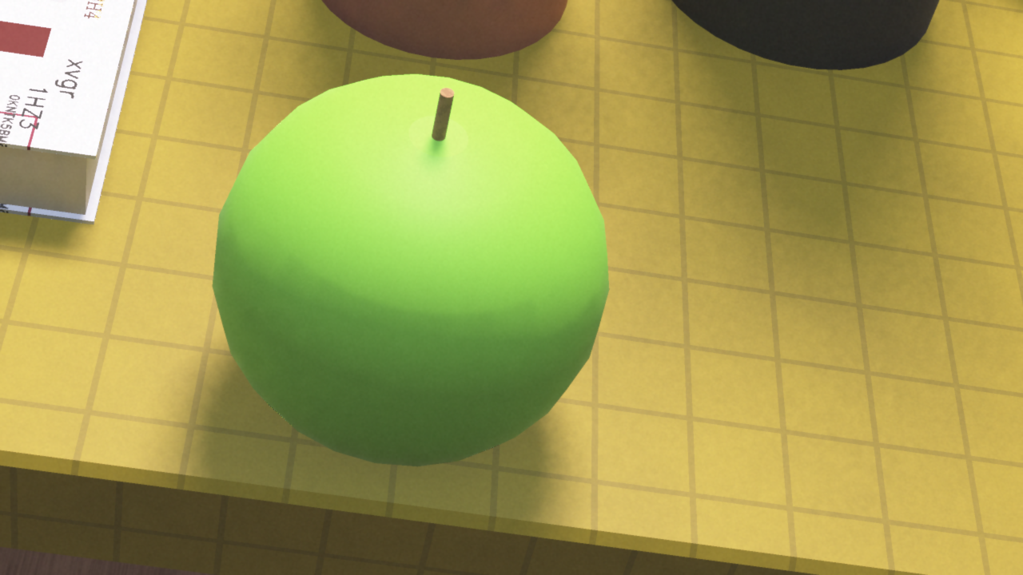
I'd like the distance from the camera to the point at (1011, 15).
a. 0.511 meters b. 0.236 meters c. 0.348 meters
a
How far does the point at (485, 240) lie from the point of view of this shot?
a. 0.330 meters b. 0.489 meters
a
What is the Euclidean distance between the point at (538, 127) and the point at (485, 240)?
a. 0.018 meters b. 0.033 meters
b
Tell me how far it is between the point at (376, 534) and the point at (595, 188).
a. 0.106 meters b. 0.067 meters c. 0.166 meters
a
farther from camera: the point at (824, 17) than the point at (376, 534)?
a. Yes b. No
a
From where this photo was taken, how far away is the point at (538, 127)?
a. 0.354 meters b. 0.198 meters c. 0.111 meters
a
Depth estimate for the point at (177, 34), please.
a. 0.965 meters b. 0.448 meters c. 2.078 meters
b
